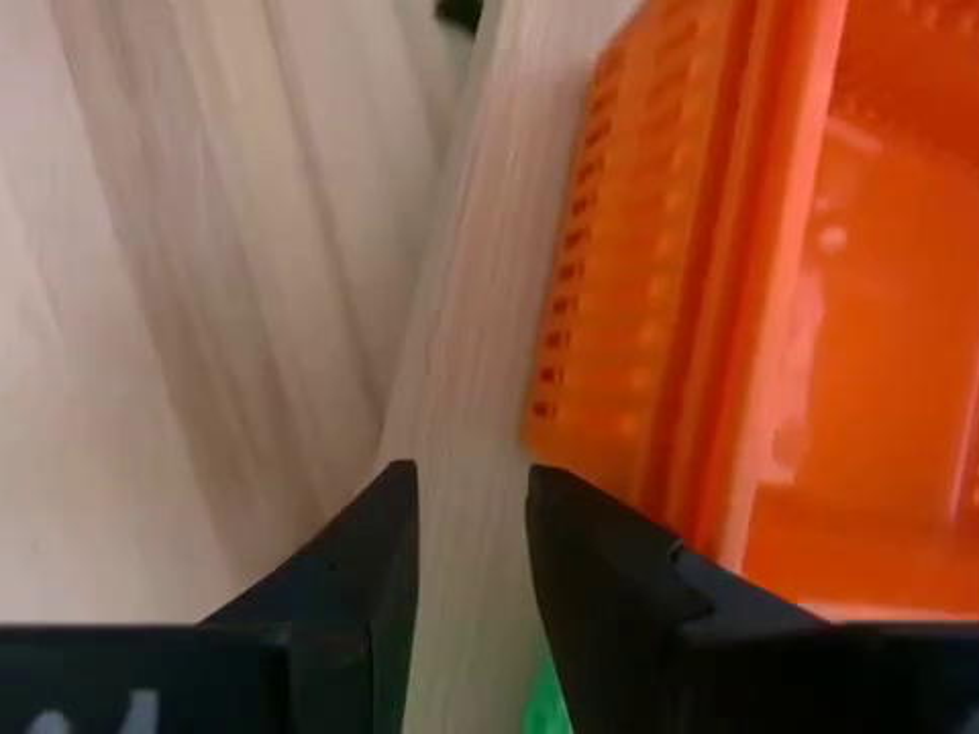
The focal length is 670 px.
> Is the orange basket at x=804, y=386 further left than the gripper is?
No
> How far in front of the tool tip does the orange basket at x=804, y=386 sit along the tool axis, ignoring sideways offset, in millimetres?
About 64 millimetres.
